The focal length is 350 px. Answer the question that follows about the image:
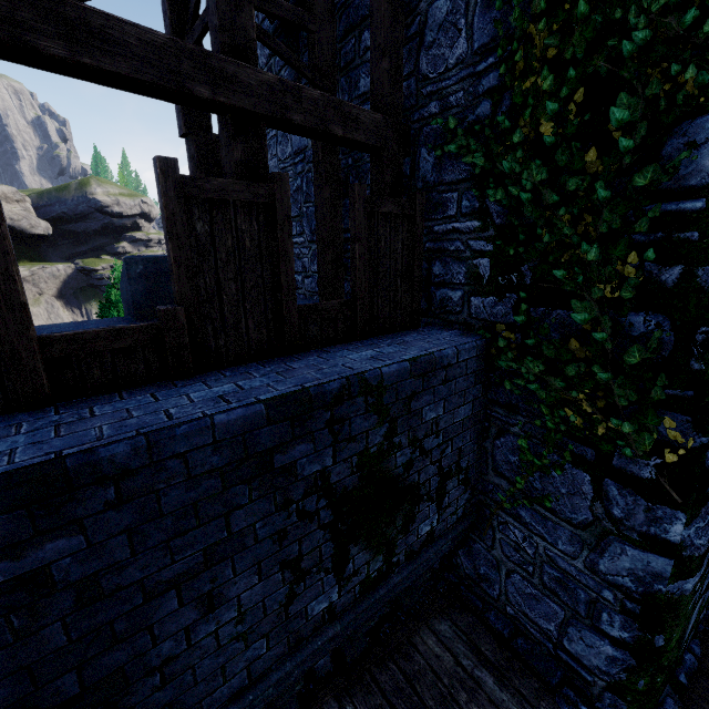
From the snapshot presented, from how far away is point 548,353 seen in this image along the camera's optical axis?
363 centimetres

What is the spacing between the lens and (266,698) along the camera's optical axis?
3.23m

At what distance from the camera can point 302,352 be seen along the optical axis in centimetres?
373

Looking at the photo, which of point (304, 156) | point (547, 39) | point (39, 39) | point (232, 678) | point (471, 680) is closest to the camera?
point (39, 39)

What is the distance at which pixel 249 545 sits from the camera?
2678 millimetres

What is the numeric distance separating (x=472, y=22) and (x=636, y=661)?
6.98 metres

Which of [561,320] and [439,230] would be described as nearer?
[561,320]

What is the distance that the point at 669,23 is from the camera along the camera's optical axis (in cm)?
256

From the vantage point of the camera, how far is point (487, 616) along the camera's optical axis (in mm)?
4973

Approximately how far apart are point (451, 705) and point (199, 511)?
4.00 meters

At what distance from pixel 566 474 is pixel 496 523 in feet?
4.50

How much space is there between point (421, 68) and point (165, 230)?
397 cm

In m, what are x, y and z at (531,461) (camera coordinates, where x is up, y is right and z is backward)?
(-1.25, 2.07, -4.16)

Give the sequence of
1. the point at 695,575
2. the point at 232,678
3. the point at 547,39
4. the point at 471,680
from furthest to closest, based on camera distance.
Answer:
the point at 471,680, the point at 695,575, the point at 547,39, the point at 232,678

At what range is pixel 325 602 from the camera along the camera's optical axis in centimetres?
335

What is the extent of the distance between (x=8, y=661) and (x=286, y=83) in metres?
4.72

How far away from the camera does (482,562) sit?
16.6 feet

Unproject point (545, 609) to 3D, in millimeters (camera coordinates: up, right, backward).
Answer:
(-3123, 2337, -4336)

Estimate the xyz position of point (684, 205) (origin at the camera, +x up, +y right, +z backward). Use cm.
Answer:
(114, 253, -272)

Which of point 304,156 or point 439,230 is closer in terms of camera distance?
point 439,230

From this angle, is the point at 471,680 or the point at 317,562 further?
the point at 471,680

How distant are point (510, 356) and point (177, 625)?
12.3ft

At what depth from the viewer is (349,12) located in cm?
546
